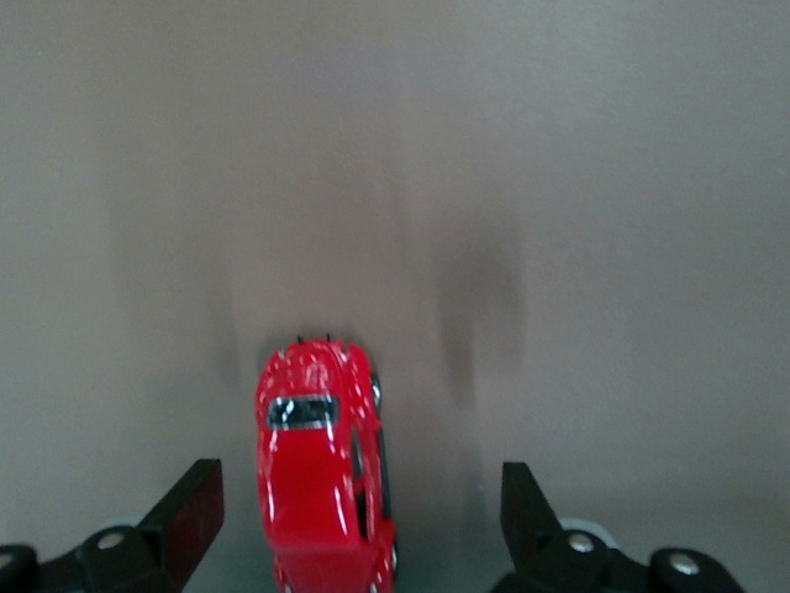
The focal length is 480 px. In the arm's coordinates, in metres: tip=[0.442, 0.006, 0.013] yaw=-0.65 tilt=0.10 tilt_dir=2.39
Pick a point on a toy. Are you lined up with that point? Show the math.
Toy: at (319, 483)
Where the gripper would land: (366, 472)
Gap right in the image ~ -0.013 m
Gap up in the image ~ 0.004 m
Image right, in the arm's axes = (cos(yaw), sin(yaw)) = (cos(-0.65), sin(-0.65)) = (0.796, -0.605)
Image up, in the arm's axes = (-sin(yaw), cos(yaw)) = (0.605, 0.796)
Move = gap right * image right + gap up * image up = -0.013 * (0.796, -0.605) + 0.004 * (0.605, 0.796) = (-0.008, 0.011) m
New position = tip + move = (0.442, 0.006) + (-0.008, 0.011) = (0.434, 0.017) m
Distance to move = sqrt((-0.008)**2 + 0.011**2) = 0.014 m
Lined up (within 0.02 m)? 0.014 < 0.02, so yes
